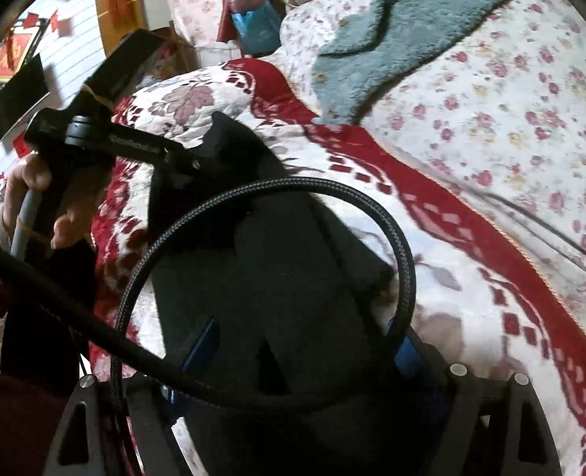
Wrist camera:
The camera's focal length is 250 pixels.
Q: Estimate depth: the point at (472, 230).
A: approx. 23.4 centimeters
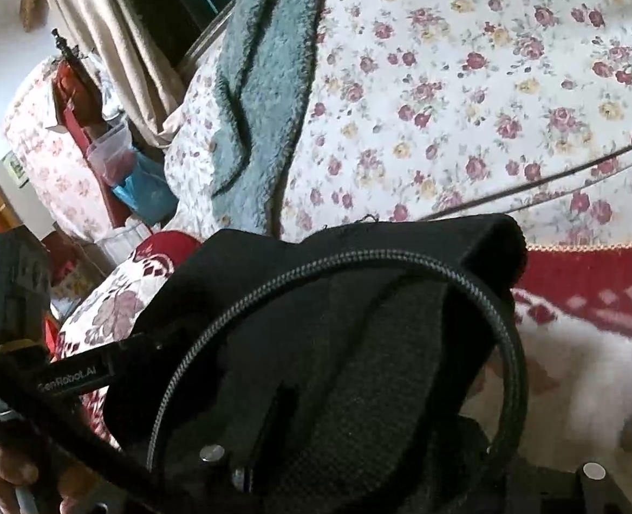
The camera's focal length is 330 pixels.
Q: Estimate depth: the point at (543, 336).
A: approx. 19.1 centimeters
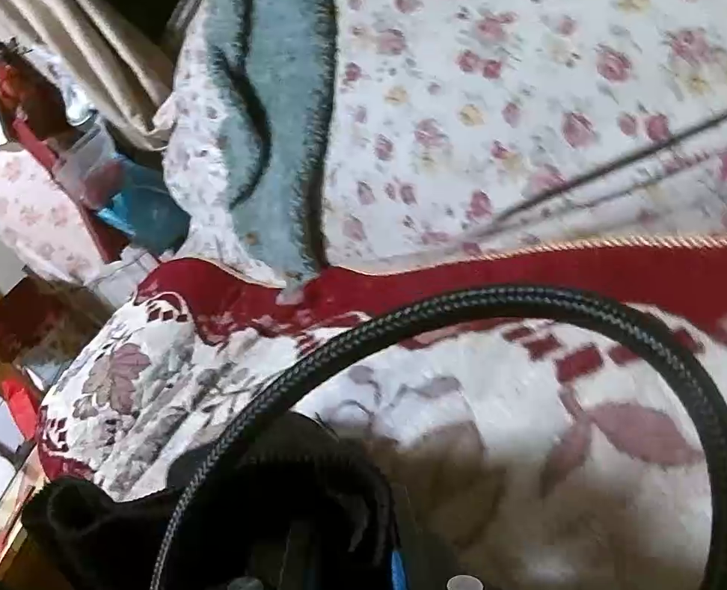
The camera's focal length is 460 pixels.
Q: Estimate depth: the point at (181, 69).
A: approx. 76.9 centimeters
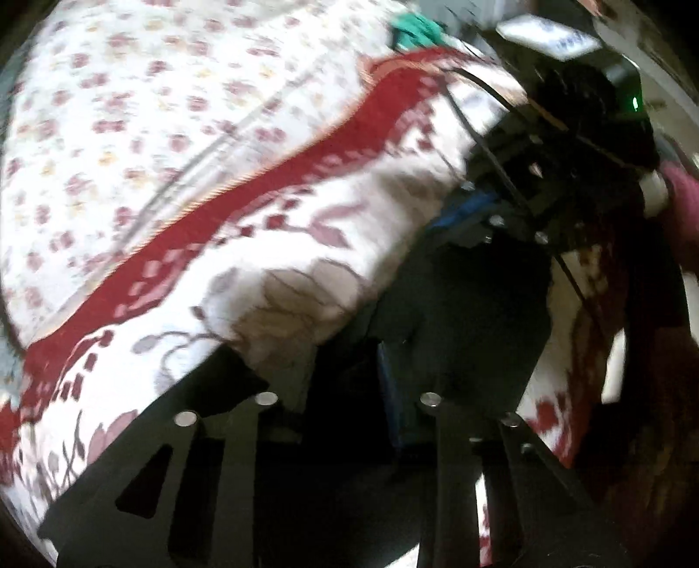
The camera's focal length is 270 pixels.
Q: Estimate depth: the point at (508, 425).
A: approx. 6.3 centimeters
